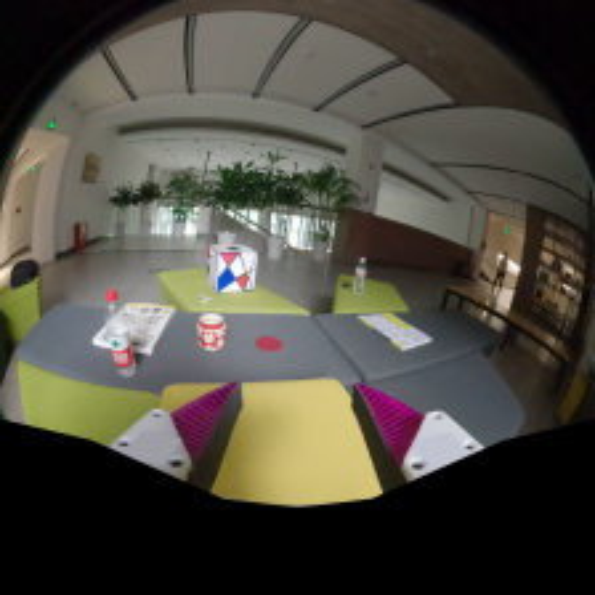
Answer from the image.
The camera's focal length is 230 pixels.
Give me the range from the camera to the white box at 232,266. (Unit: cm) Estimated at 110.3 centimeters.
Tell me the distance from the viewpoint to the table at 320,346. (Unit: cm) Its depth is about 80.1 centimeters.
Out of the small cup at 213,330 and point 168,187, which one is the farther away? Point 168,187, it's more distant.
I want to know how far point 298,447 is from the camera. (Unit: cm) The camera is 37.6 centimeters from point 298,447.
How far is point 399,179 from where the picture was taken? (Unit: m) Looks like 6.446 meters.
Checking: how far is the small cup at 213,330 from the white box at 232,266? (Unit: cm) Best guess: 52.4 centimeters.
